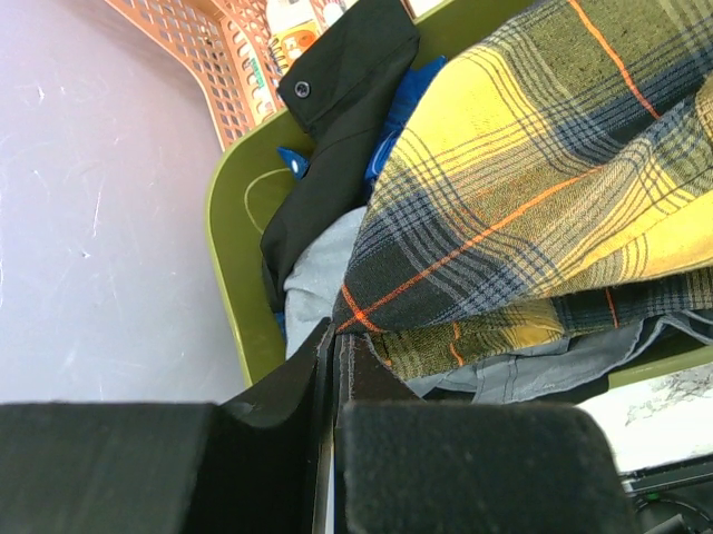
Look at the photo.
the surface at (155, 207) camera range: 43.0 cm
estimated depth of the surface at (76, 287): 32.7 cm
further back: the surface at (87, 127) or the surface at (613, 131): the surface at (87, 127)
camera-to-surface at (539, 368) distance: 27.8 cm
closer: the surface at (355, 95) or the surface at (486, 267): the surface at (486, 267)
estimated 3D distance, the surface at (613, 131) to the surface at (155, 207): 41.0 cm
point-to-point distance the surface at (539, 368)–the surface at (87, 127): 43.6 cm
